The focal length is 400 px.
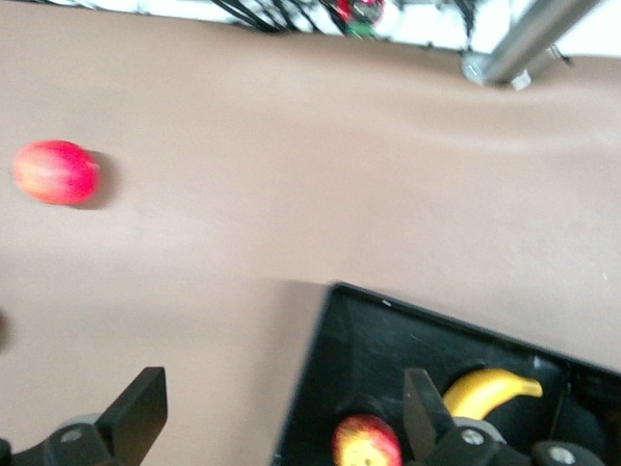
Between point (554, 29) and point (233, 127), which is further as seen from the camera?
point (233, 127)

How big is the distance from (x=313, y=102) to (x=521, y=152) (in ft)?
0.858

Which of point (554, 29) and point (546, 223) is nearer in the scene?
point (554, 29)

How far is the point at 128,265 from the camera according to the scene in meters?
0.489

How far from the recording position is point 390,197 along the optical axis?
489mm

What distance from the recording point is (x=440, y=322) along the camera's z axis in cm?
47.6

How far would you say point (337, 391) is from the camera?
18.64 inches

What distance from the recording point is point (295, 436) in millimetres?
469

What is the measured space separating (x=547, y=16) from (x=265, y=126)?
0.306m

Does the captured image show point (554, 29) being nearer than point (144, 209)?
Yes

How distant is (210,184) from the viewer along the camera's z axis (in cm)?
49.5

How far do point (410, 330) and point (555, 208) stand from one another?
23.0 centimetres

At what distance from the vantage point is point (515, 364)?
1.552 feet

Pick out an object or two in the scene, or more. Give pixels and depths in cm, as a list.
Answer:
- banana (491, 392): 43.3 cm
- apple (368, 449): 40.8 cm
- box (390, 338): 47.7 cm
- pinkish-red fruit (56, 171): 43.5 cm

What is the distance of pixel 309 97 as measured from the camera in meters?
0.500

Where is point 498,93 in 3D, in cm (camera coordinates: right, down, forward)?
(23.2, -17.2, 49.5)

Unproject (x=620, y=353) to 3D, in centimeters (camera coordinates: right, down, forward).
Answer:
(36.7, 14.2, 47.2)

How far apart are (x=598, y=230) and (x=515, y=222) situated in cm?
10.0
